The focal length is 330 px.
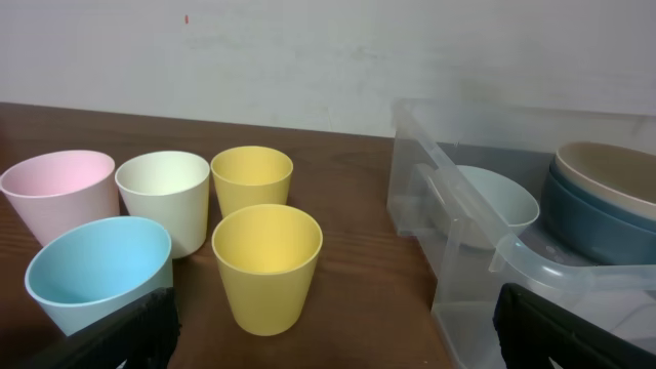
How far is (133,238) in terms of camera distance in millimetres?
240

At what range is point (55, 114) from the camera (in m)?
0.552

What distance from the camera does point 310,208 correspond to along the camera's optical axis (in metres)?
0.410

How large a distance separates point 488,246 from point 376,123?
0.427m

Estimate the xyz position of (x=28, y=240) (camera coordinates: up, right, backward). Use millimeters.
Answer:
(-54, -294, -320)

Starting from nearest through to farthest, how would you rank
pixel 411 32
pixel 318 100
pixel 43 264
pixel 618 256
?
pixel 43 264
pixel 618 256
pixel 411 32
pixel 318 100

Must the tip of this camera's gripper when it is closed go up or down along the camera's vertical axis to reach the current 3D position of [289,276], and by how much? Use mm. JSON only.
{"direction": "down", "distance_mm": 26}

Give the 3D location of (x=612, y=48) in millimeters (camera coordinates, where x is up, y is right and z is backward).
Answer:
(223, 460, -537)

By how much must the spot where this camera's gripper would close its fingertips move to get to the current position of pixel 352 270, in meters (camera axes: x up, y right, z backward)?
(-0.051, 0.023, -0.236)

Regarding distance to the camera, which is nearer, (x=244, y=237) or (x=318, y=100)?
(x=244, y=237)

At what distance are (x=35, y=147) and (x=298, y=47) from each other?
1.326ft

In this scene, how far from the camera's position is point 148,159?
31.4cm

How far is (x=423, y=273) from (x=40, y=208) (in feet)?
1.103

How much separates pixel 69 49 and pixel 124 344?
642 millimetres

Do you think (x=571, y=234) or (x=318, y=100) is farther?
(x=318, y=100)

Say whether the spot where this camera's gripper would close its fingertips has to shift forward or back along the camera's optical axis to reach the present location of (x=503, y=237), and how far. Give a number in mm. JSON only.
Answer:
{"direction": "forward", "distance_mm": 87}

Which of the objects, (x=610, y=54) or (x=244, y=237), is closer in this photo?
(x=244, y=237)

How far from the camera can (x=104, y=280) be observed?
0.240m

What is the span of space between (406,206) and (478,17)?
1.155 feet

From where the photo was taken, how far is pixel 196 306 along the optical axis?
27.6cm

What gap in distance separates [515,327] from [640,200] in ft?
1.091

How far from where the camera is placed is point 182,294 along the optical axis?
285 millimetres

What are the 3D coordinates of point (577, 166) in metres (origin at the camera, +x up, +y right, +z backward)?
(0.020, 0.270, -0.360)

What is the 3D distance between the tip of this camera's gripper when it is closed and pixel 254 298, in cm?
14.6

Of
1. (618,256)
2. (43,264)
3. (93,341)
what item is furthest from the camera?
(618,256)

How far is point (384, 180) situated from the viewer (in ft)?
1.591

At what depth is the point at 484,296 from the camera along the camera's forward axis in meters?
0.215
